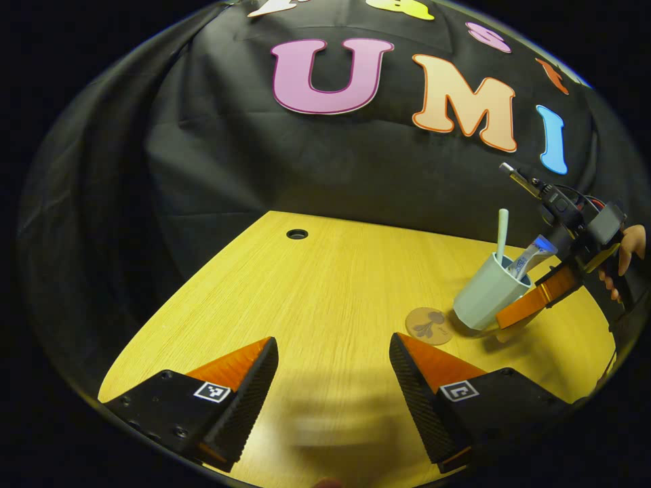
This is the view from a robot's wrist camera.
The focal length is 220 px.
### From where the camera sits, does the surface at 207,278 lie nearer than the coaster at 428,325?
Nope

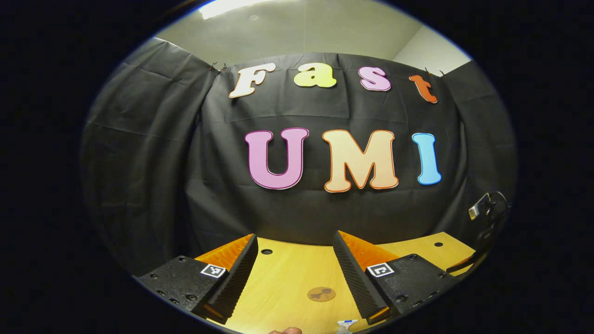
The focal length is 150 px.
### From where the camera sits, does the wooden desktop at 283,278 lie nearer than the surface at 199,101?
Yep

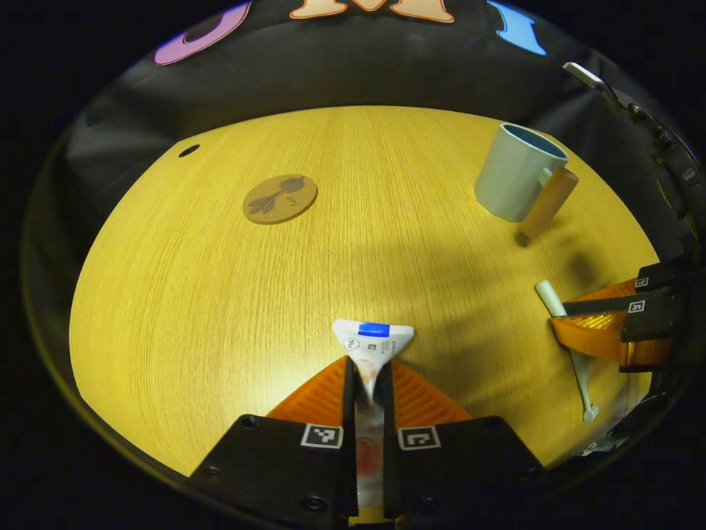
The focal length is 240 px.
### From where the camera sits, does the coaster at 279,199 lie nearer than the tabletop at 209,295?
Nope

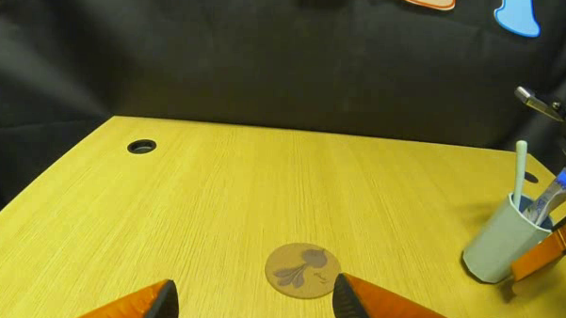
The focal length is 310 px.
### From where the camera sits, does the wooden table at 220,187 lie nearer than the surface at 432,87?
Yep

